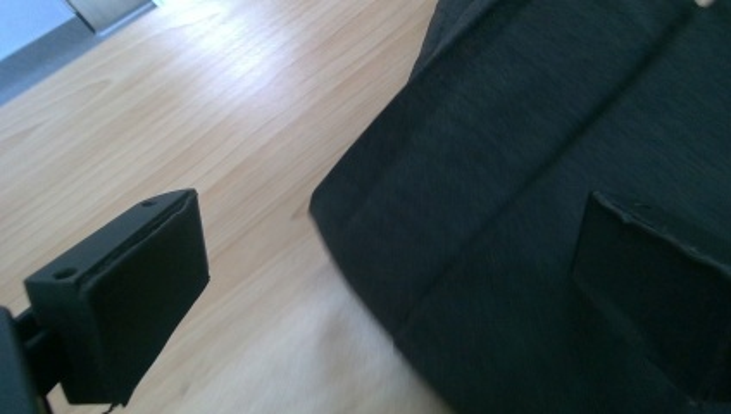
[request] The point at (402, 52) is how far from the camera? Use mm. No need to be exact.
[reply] Roughly 221 mm.
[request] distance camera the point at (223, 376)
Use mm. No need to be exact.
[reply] Roughly 158 mm from the viewpoint.
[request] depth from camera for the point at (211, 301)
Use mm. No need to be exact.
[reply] I'd estimate 173 mm.
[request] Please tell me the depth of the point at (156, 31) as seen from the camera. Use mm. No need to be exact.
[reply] It's about 262 mm away.
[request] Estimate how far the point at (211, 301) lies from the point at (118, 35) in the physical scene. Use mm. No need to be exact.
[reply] It's about 220 mm.
